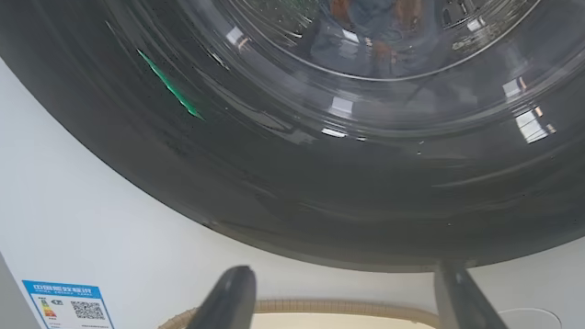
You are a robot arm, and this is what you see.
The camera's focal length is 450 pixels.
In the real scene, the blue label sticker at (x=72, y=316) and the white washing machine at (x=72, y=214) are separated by 132 mm, point to point.
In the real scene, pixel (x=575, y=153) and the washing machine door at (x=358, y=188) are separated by 143 mm, point to point.
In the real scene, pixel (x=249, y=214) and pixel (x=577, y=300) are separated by 328 mm, point to point.
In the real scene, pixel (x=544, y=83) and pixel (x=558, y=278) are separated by 200 mm, point to point.
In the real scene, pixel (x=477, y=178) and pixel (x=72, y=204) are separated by 295 mm, point to point.
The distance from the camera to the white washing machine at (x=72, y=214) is 359 mm.
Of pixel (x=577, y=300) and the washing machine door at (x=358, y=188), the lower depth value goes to the washing machine door at (x=358, y=188).
